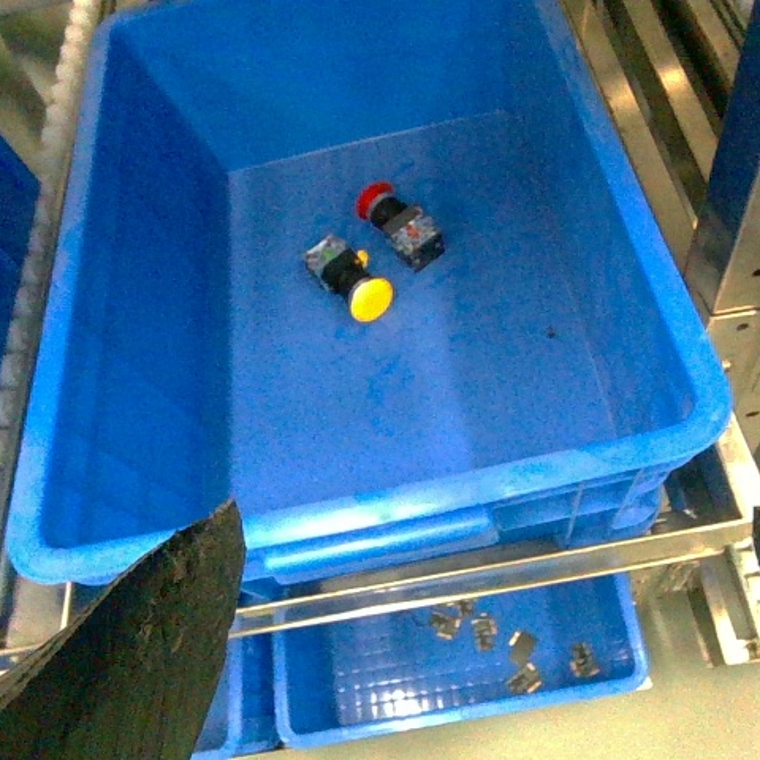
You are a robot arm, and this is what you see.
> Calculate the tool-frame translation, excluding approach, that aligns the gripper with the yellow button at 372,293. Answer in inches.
Shift 3 inches to the left and 5 inches down.
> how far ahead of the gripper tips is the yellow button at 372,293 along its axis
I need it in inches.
Looks like 16 inches.
